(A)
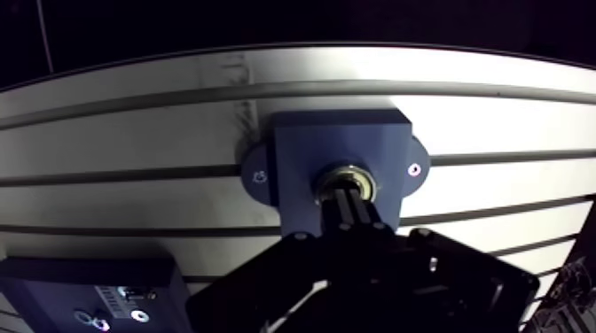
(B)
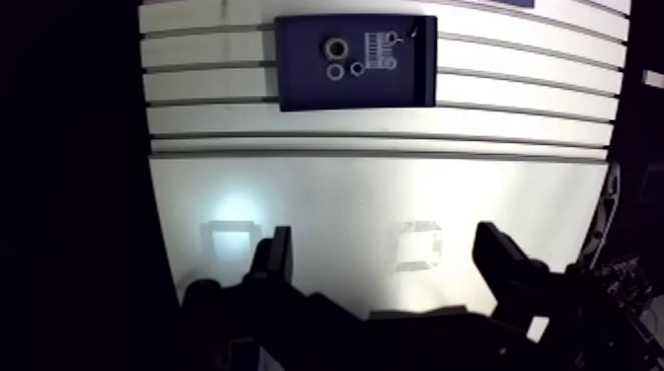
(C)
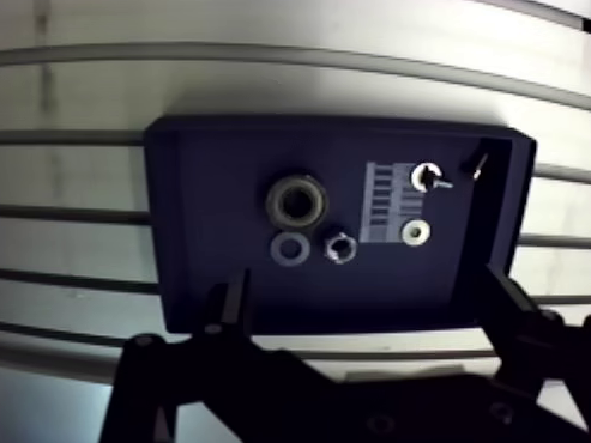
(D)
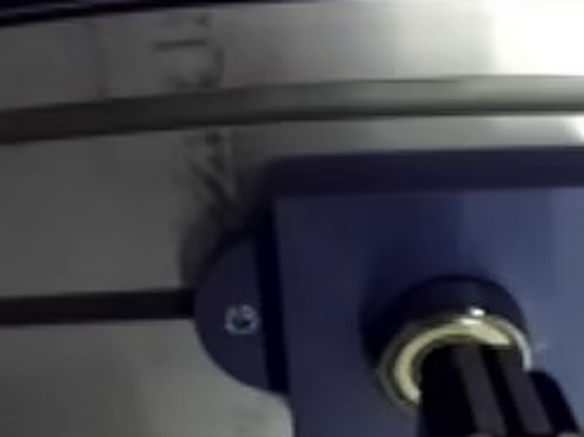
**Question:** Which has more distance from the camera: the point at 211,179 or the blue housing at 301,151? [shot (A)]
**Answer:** The point at 211,179.

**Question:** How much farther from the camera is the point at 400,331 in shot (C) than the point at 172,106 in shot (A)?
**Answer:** 3.4 inches.

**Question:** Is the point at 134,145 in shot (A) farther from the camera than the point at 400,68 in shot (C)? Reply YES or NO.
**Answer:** NO.

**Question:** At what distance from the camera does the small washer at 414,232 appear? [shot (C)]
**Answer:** About 10.7 inches.

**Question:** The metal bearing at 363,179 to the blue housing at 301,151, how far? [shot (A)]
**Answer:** About 1.5 inches.

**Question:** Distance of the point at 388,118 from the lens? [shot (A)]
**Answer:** About 7.1 inches.

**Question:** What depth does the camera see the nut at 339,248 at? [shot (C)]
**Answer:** About 10.5 inches.

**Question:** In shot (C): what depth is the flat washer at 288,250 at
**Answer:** About 10.7 inches.

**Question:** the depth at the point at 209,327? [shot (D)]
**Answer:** About 8.6 inches.

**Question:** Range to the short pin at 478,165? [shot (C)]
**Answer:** About 9.8 inches.

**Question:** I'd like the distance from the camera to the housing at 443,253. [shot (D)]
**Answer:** About 7.6 inches.

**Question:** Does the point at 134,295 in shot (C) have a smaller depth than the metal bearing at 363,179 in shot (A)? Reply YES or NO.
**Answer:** NO.

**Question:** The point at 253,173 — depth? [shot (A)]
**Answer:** About 8.0 inches.

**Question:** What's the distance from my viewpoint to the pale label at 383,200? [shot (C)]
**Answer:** About 10.3 inches.

